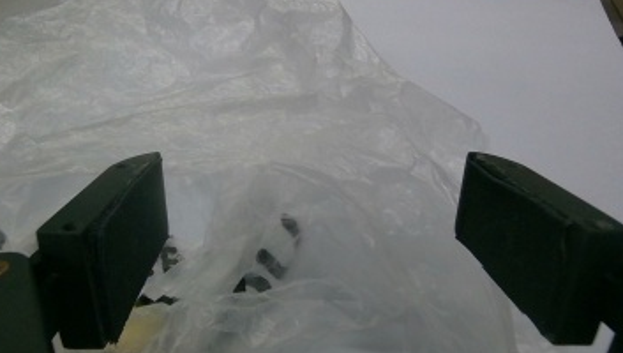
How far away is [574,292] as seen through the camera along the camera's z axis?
0.07 m

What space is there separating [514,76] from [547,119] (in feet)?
0.14

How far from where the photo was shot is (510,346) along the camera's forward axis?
0.499 ft

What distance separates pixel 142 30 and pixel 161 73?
25mm

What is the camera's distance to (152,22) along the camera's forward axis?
7.24 inches

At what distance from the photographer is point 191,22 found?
0.18 meters

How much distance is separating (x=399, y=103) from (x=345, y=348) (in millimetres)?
152

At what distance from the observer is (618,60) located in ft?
0.90

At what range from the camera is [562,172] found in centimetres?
21.2

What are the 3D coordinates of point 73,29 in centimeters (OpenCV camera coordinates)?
(-11.3, -7.0, 17.3)

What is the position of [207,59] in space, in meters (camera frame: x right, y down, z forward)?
(-0.051, -0.057, 0.183)

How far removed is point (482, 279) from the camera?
0.543 feet

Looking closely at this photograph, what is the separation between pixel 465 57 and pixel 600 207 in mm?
138

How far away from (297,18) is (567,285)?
0.16 metres

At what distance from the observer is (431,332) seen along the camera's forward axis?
0.520ft

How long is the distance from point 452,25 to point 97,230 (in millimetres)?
319

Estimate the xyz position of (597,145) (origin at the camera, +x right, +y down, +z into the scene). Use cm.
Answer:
(16.1, -1.8, 22.4)

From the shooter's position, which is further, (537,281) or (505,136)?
(505,136)

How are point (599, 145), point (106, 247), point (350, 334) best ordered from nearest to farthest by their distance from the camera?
point (106, 247)
point (350, 334)
point (599, 145)

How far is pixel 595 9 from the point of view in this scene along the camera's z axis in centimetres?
32.1

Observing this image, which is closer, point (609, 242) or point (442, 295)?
point (609, 242)

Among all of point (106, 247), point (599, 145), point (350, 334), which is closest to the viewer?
point (106, 247)

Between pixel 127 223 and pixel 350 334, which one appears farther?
pixel 350 334
